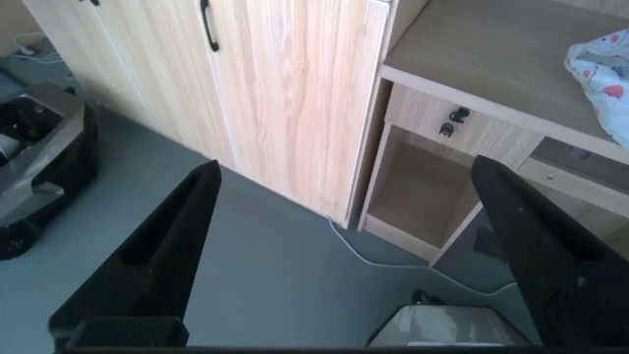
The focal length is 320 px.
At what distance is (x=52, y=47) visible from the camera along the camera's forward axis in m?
1.698

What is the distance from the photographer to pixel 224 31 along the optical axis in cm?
75.2

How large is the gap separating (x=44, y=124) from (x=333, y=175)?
108.0 cm

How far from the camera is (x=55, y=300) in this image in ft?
3.221

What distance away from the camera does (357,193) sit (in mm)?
995

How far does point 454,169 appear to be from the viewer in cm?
122.1

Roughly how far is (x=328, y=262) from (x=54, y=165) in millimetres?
970

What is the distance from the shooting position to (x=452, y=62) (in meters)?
0.638

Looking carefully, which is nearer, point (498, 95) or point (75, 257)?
point (498, 95)

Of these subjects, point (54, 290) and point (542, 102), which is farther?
point (54, 290)

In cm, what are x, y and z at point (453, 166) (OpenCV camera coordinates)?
(53.7, -6.6, 123.1)

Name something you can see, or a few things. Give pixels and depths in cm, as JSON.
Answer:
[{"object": "floor", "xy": [294, 275], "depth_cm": 107.5}]

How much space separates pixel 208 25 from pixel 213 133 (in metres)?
0.399

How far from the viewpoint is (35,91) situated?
3.925ft

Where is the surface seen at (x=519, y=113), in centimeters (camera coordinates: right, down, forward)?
(36.3, -12.4, 56.4)

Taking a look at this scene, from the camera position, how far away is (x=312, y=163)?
0.953m

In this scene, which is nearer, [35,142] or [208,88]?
[208,88]

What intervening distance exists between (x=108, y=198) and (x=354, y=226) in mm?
930
